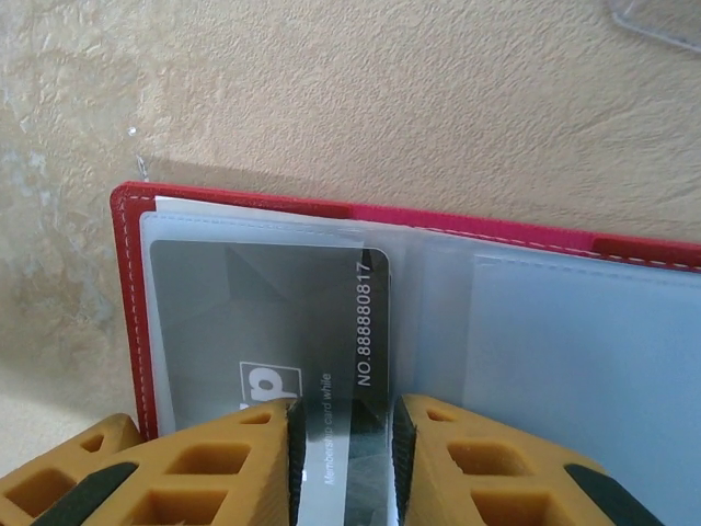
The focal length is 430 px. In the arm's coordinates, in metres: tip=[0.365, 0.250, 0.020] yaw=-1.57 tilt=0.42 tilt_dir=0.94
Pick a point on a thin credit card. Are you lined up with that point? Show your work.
Thin credit card: pixel (266, 322)
Spot straight below the gripper: (354, 411)
Error right in the image ≈ -0.019 m
Error up in the image ≈ 0.019 m
Image right, in the arm's axes = (cos(yaw), sin(yaw)) = (cos(-1.57), sin(-1.57)) = (0.001, -1.000)
Image up, in the arm's axes = (-sin(yaw), cos(yaw)) = (1.000, 0.001)
Move = error right × image right + error up × image up = -0.019 × (0.001, -1.000) + 0.019 × (1.000, 0.001) = (0.019, 0.019) m
New position = tip + move = (0.365, 0.250) + (0.019, 0.019) = (0.384, 0.269) m
Length of the move = √(0.019² + 0.019²) = 0.027 m
Lined up (within 0.02 m)? 0.027 ≥ 0.02, so no
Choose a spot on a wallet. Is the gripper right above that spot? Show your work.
Wallet: pixel (559, 333)
Spot straight below the gripper: (354, 411)
Error right in the image ≈ 0.039 m
Error up in the image ≈ 0.022 m
Image right, in the arm's axes = (cos(yaw), sin(yaw)) = (cos(-1.57), sin(-1.57)) = (0.001, -1.000)
Image up, in the arm's axes = (-sin(yaw), cos(yaw)) = (1.000, 0.001)
Move = error right × image right + error up × image up = 0.039 × (0.001, -1.000) + 0.022 × (1.000, 0.001) = (0.022, -0.039) m
New position = tip + move = (0.365, 0.250) + (0.022, -0.039) = (0.387, 0.211) m
Length of the move = √(0.022² + (-0.039)²) = 0.045 m
Lined up (within 0.02 m)? 0.045 ≥ 0.02, so no
